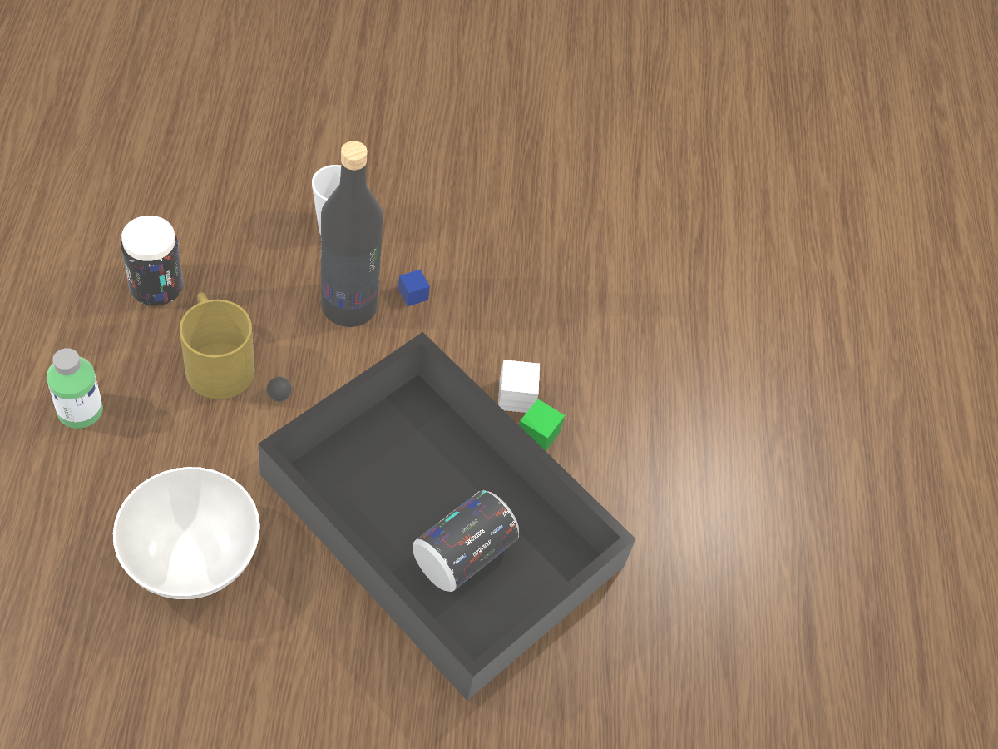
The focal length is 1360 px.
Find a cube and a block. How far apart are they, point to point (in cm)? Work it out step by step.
Cube: at (413, 287), depth: about 181.8 cm
Block: at (518, 385), depth: about 173.1 cm
Gap across the image: about 19.1 cm
Depth gap = 181.8 - 173.1 = 8.7 cm
Distance = sqrt(gap across the image^2 + depth gap^2) = sqrt(19.1^2 + 8.7^2) = 21.0 cm
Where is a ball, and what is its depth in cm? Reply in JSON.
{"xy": [279, 389], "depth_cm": 171.0}
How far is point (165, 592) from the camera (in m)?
1.508
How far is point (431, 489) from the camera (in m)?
1.685
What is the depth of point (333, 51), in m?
2.089
